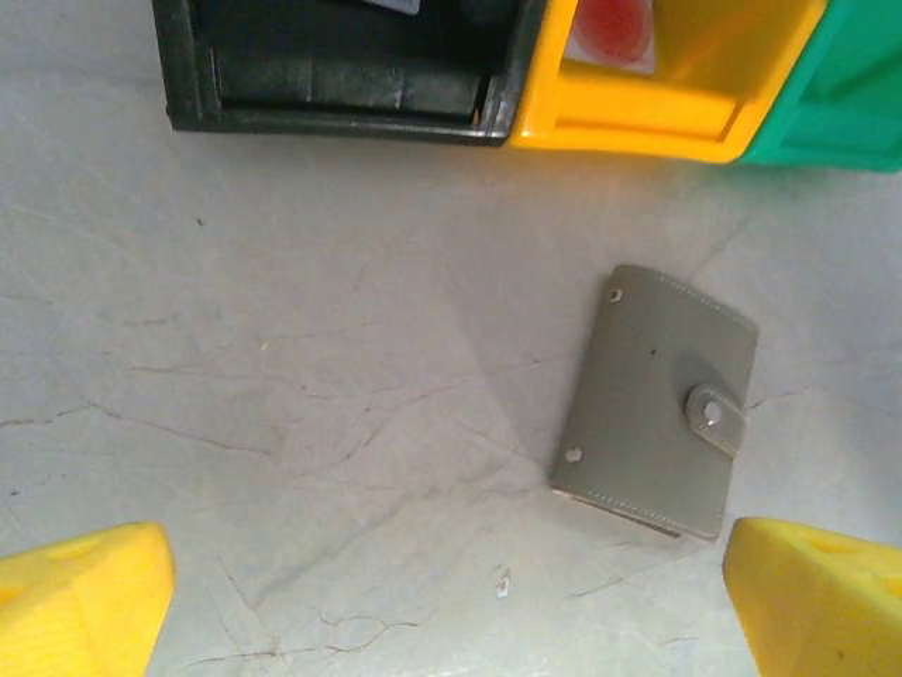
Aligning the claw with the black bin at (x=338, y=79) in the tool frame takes 3.5 centimetres to the left and 7.0 centimetres up.
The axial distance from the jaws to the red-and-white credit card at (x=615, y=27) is 24.4 centimetres.
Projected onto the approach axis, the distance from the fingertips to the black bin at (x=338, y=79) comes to 13.5 centimetres.
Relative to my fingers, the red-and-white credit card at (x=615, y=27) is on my right.
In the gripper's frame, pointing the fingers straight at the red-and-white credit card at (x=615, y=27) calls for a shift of 8.5 centimetres to the right and 9.2 centimetres up.
